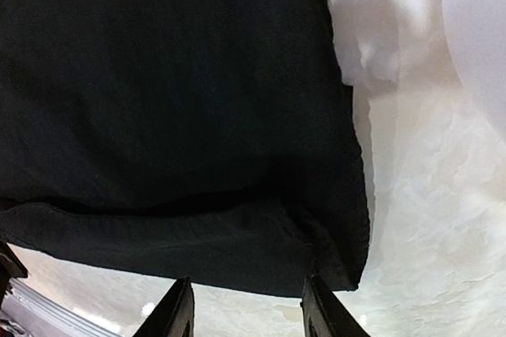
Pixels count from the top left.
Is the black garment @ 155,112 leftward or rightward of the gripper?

Left

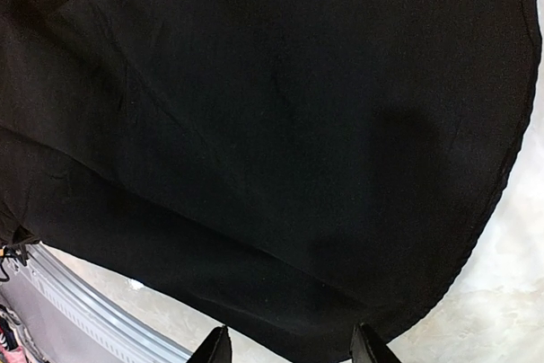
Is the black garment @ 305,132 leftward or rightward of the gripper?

Right

